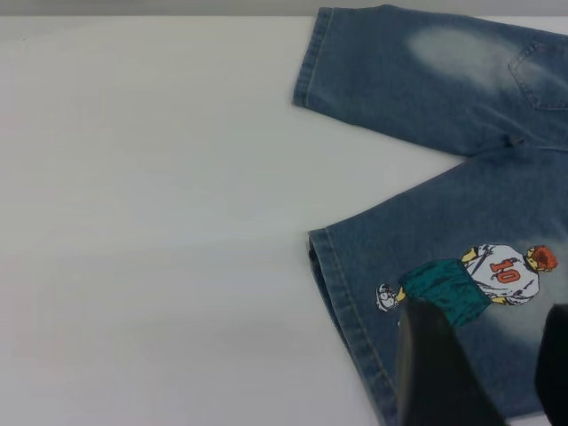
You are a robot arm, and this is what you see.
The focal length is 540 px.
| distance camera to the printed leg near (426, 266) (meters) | 0.48 |
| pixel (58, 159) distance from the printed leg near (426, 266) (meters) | 0.37 |
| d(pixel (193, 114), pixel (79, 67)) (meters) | 0.15 |
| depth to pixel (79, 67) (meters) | 0.62 |
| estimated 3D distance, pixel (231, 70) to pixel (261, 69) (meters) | 0.04 |
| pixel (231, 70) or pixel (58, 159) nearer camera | pixel (58, 159) |
